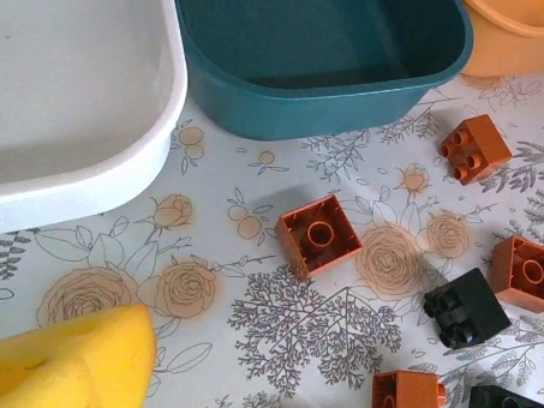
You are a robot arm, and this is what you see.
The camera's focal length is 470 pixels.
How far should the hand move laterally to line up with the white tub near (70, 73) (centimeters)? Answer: left by 14.8 cm
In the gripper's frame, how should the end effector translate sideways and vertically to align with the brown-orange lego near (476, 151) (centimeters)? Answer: right by 7.6 cm, down by 4.7 cm
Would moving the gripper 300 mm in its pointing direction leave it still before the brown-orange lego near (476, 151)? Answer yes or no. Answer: no
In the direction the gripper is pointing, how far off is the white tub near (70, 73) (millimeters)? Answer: roughly 172 mm
